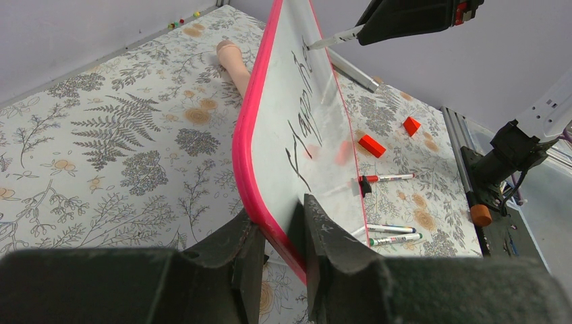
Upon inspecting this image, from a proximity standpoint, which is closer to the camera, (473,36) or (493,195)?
(493,195)

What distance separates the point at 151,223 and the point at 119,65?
313 mm

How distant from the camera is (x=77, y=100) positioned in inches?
15.68

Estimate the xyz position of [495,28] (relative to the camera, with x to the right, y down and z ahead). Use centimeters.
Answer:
(52.7, -34.7, 72.6)

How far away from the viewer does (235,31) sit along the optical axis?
0.73m

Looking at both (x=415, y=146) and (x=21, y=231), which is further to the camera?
(x=415, y=146)

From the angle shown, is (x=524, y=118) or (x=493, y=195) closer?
(x=524, y=118)

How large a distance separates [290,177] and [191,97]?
0.40 metres

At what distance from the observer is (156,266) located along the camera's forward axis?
0.04 metres

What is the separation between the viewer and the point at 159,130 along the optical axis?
41.3 centimetres

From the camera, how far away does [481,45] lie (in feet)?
2.48

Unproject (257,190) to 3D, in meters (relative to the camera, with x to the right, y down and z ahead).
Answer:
(-0.011, 0.009, 0.103)

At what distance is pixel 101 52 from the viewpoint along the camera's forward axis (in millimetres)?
491

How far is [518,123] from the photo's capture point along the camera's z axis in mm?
544

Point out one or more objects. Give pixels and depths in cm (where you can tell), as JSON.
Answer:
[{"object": "marker", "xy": [334, 39], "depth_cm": 29.3}, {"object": "whiteboard", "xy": [317, 135]}]

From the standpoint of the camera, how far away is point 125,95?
0.44m

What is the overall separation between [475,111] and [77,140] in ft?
3.23

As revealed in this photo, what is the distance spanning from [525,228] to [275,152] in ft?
2.18
